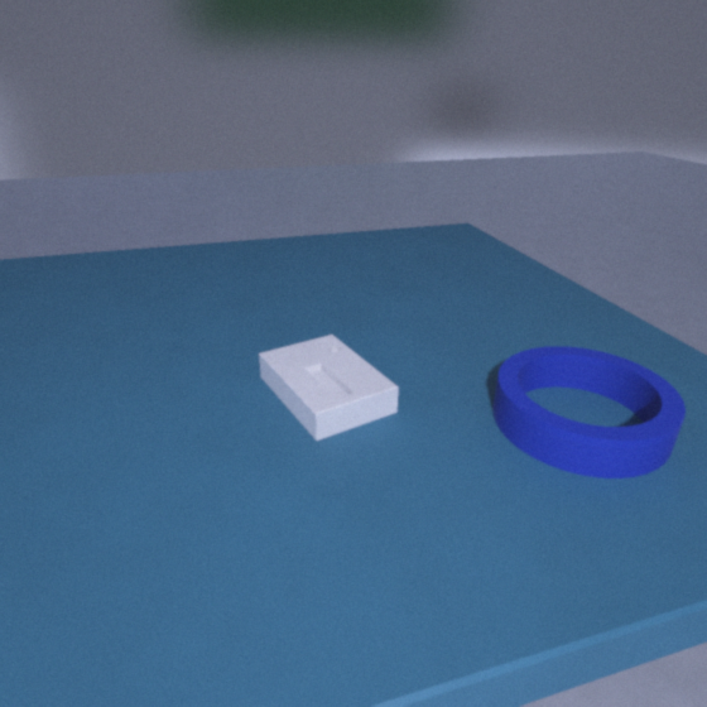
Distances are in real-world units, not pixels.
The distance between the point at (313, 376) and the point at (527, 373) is 13.2 cm.
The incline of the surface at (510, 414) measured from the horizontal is 90 degrees.
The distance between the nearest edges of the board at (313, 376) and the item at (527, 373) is 5.7 cm.
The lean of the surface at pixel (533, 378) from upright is 0 degrees.
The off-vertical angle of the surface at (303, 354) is 90 degrees.
